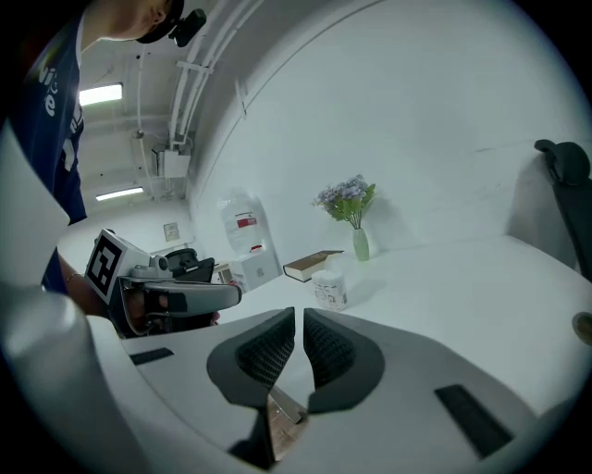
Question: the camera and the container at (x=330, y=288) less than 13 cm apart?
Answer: no

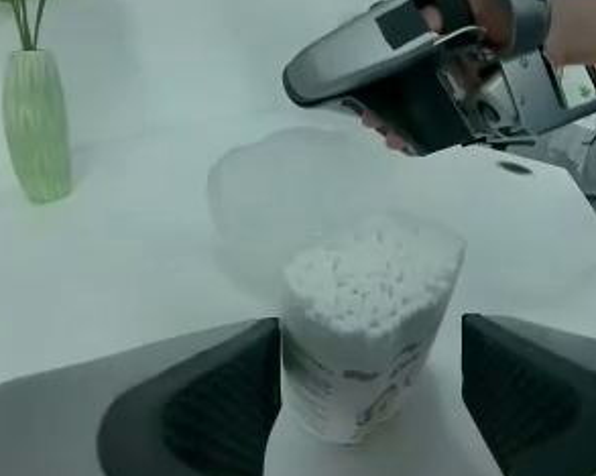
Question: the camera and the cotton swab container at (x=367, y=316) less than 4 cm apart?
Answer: no

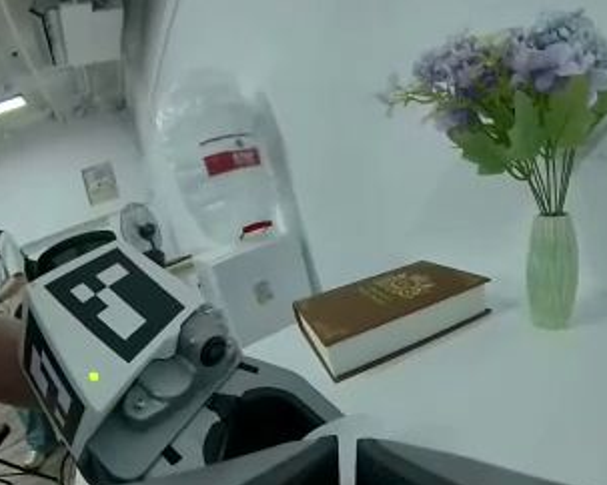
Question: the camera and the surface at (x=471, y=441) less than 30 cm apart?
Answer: yes

